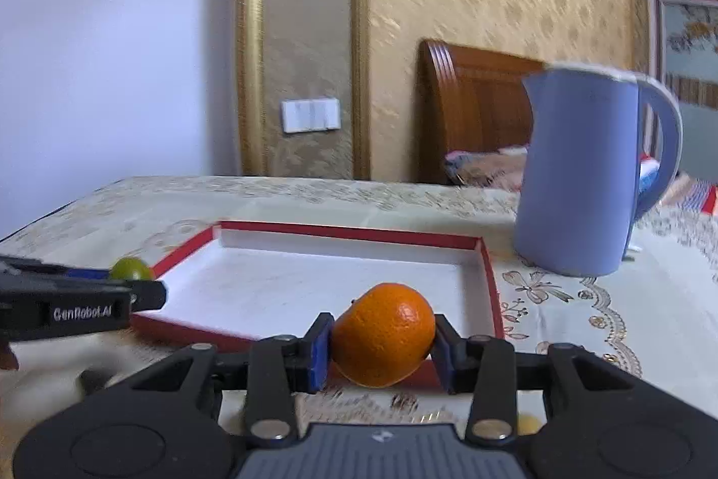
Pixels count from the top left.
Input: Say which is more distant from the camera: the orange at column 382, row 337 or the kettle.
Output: The kettle.
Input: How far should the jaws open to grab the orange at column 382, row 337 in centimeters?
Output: 3.8cm.
